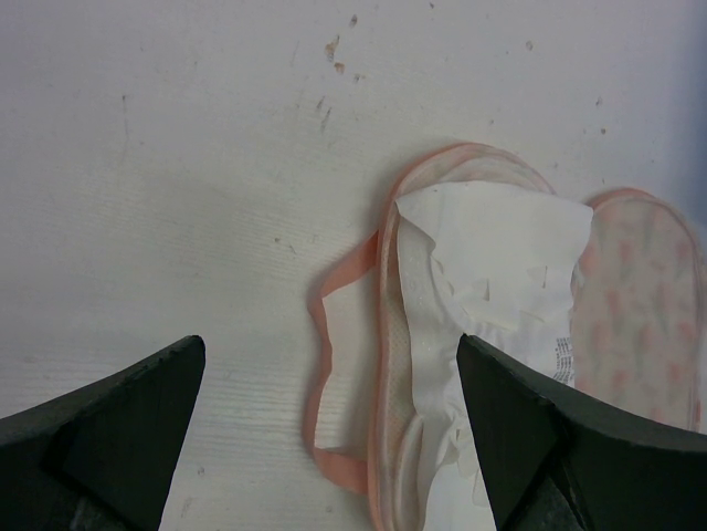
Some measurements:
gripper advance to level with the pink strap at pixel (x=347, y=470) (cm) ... 1.3
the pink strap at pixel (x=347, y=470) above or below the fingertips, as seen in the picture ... below
